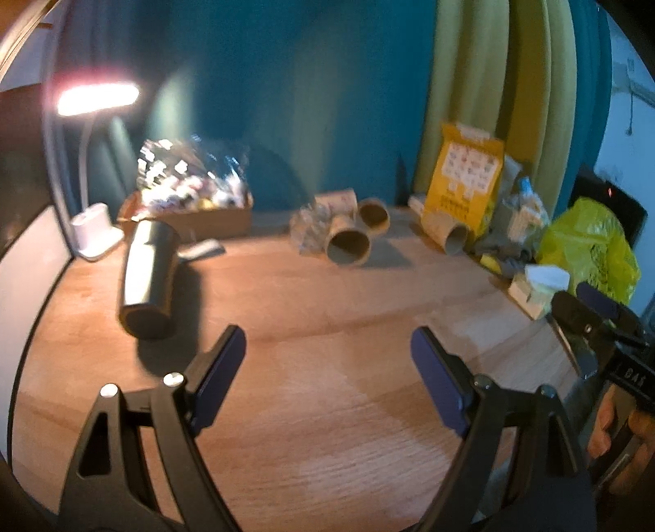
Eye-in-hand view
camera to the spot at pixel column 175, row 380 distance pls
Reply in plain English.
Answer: 67 mm, roughly.
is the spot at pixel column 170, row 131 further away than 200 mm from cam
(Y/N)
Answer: Y
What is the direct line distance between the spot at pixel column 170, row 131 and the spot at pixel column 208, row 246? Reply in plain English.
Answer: I get 248 mm.
